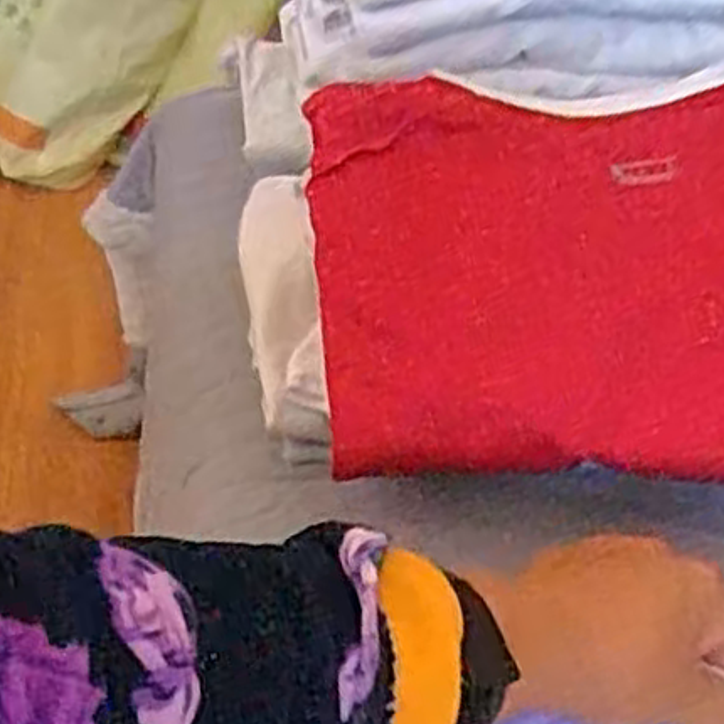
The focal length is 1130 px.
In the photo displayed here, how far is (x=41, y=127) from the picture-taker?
1.481 meters

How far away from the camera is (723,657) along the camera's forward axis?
0.434 meters

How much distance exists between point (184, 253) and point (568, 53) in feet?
1.518

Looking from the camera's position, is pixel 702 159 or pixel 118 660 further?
pixel 702 159

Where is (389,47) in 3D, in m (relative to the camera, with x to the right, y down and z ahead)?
(0.014, -0.168, 0.625)

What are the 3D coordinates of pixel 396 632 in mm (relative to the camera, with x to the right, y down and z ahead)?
(9, 75, 309)

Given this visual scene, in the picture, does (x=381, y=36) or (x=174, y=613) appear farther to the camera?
(x=381, y=36)

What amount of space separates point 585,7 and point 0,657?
496 mm

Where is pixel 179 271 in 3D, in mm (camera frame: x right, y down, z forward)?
(-168, -82, 1027)

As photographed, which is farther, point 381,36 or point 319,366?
point 381,36

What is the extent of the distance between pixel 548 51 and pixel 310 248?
18.1cm

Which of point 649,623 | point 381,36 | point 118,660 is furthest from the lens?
point 381,36

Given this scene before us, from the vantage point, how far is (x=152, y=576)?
0.854ft

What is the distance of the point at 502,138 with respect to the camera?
55.0 cm

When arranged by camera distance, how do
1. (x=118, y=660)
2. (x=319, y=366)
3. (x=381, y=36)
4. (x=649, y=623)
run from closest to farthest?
(x=118, y=660), (x=649, y=623), (x=319, y=366), (x=381, y=36)

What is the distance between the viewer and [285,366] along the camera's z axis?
0.534 metres

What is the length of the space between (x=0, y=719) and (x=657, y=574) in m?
0.272

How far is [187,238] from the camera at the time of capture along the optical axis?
0.991 metres

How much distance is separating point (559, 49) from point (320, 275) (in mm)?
199

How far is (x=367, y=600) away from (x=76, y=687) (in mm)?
99

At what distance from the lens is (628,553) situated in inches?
16.87

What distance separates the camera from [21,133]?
1.511 meters

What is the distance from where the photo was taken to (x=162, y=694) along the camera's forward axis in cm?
24.9
